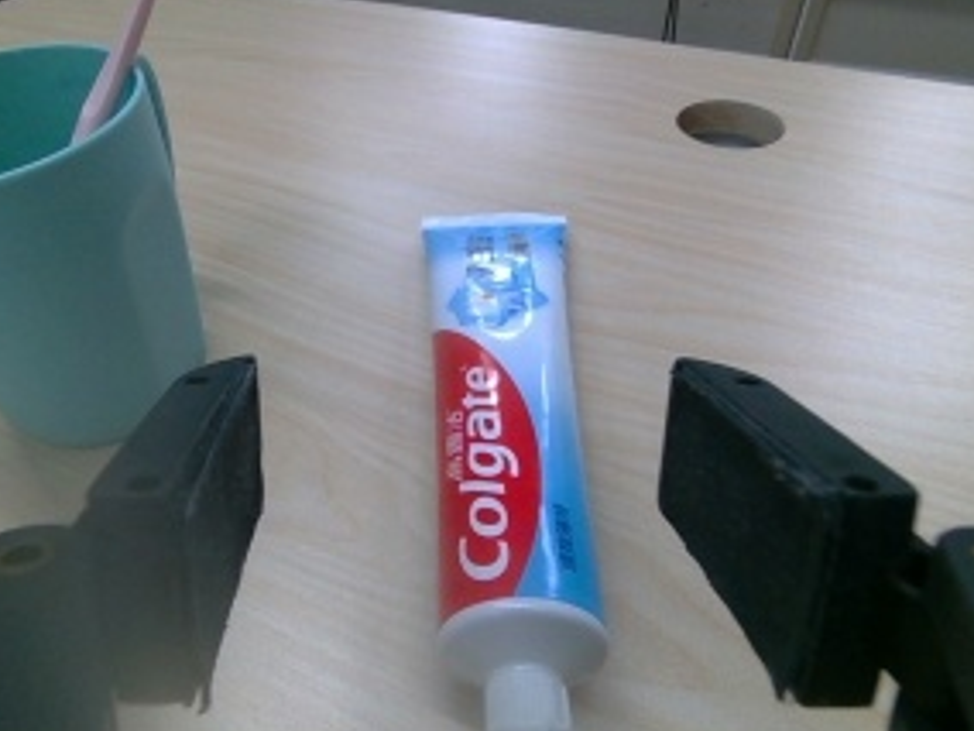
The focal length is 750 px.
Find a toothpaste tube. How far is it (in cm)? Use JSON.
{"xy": [523, 633], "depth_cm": 15.4}
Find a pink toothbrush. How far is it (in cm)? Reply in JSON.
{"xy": [118, 73], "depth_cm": 20.5}
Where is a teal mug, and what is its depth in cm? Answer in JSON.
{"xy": [15, 228], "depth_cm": 17.6}
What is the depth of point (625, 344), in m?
0.258
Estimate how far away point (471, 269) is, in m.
0.261
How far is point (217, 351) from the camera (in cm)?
27.0
